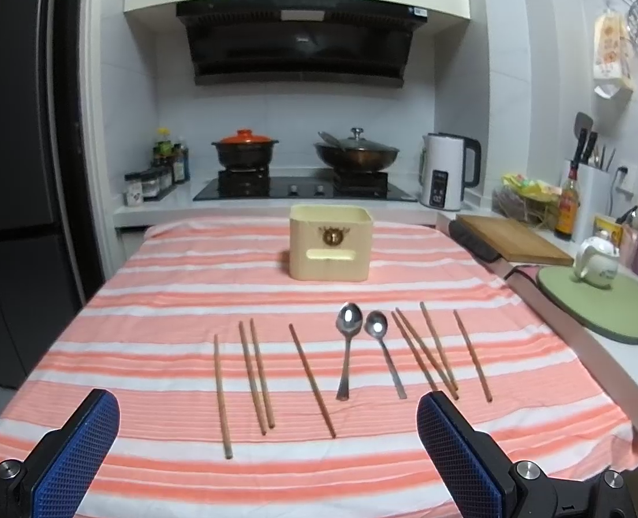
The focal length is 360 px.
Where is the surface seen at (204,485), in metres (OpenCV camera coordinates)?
(-0.101, 0.212, 0.271)

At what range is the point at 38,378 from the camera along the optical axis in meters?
0.367

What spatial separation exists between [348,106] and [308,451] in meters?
1.470

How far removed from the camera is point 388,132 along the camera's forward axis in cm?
155.6

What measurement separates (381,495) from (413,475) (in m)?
0.041

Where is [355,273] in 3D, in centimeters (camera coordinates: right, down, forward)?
(7.4, 2.9, 70.8)

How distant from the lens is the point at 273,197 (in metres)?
1.140

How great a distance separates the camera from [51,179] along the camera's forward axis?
85.7 centimetres

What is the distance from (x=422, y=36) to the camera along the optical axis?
1.393 meters

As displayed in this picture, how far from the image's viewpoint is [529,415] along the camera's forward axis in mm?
370

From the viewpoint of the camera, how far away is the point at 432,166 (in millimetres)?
1072

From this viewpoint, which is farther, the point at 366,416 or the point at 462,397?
the point at 462,397

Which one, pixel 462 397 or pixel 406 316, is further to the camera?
pixel 406 316

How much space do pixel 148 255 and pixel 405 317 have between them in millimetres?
619

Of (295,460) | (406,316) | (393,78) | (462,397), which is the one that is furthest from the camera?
(393,78)

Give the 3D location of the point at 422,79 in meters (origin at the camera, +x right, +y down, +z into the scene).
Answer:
(0.508, -0.839, 1.471)

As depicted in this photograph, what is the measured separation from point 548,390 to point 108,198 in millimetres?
1172

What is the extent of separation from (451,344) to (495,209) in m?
0.848

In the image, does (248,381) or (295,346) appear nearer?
(248,381)

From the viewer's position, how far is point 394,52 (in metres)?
1.264

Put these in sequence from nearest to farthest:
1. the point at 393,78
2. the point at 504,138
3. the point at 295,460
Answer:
the point at 295,460
the point at 504,138
the point at 393,78

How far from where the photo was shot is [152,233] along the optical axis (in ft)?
3.109

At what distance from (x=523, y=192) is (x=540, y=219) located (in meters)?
0.104
